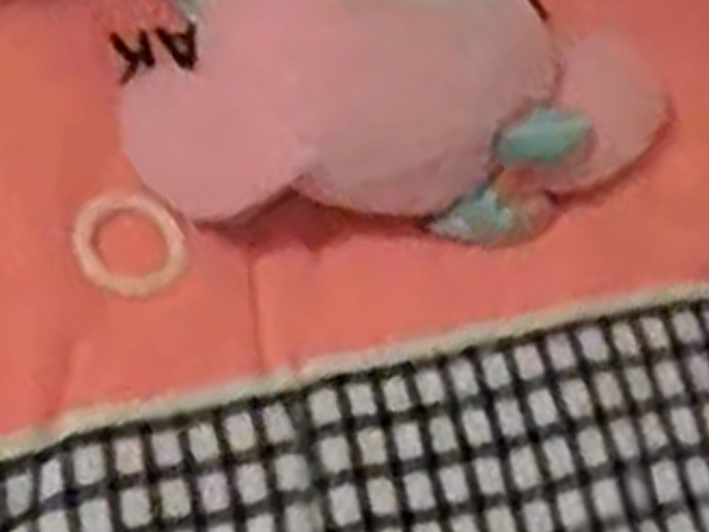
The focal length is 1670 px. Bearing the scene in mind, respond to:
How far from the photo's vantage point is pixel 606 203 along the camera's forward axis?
2.610ft

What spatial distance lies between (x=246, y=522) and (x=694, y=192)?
11.03 inches

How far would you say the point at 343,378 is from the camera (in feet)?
2.39

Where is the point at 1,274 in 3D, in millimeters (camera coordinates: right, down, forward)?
(-148, 4, 695)

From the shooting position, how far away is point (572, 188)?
2.609ft

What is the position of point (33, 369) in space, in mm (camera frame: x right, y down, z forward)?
(-132, 42, 684)

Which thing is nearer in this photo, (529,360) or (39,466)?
(39,466)

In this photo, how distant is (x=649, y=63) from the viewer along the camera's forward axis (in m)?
0.84

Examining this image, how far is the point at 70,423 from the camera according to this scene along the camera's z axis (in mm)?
683

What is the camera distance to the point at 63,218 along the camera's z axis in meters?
0.72

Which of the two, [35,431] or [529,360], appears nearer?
[35,431]

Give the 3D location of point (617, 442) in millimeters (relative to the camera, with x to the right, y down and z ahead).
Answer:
(115, 77, 737)

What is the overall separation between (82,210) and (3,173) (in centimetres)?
3.8

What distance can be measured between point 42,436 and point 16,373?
0.090ft

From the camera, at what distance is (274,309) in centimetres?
73.8

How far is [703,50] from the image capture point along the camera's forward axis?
0.86 metres

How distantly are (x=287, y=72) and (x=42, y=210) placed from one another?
12.7cm

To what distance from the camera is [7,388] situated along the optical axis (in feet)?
2.22

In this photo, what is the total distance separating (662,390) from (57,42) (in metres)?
0.32
